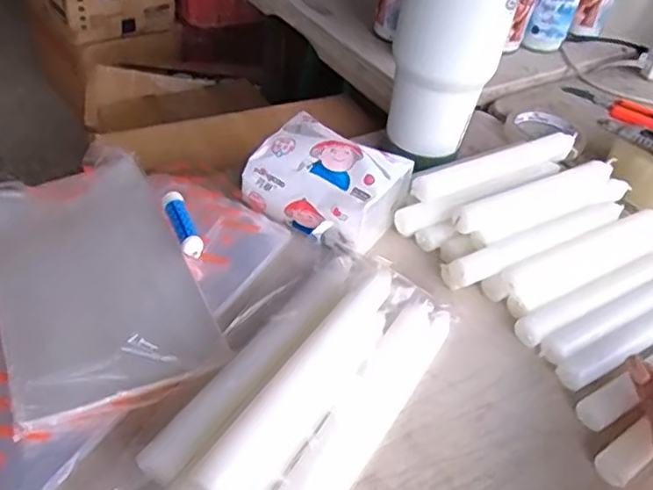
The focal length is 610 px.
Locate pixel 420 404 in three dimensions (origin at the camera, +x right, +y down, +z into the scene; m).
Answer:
(0.065, 0.110, 0.423)

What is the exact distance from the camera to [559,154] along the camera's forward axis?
61.7 centimetres

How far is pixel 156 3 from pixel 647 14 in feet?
4.070

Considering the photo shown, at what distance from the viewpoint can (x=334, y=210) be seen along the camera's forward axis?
492 mm

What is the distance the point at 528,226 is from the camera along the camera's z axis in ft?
1.726

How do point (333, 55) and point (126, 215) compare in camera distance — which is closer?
point (126, 215)

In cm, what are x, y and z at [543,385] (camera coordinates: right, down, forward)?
(15.8, 10.2, 44.7)

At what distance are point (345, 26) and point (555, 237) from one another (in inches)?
19.05

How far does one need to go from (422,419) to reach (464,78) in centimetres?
31.3

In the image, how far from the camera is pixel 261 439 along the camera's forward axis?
13.05 inches

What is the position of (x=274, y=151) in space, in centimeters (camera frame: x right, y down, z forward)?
(-4.4, -7.9, 51.6)

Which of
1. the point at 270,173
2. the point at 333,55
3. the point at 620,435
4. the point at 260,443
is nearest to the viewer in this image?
the point at 260,443

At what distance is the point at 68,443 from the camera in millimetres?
359

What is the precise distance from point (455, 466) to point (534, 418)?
7.2 cm

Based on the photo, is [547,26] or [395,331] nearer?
[395,331]

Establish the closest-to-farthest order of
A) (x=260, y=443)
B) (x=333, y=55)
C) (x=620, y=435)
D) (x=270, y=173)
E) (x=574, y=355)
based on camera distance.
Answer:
(x=260, y=443), (x=620, y=435), (x=574, y=355), (x=270, y=173), (x=333, y=55)

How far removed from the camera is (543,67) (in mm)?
859

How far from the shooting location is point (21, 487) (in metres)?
0.338

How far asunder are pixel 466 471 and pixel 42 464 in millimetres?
256

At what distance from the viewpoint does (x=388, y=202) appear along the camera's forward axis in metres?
0.517

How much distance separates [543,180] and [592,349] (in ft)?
0.564

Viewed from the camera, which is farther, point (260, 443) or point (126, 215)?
point (126, 215)

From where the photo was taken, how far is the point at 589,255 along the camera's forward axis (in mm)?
530
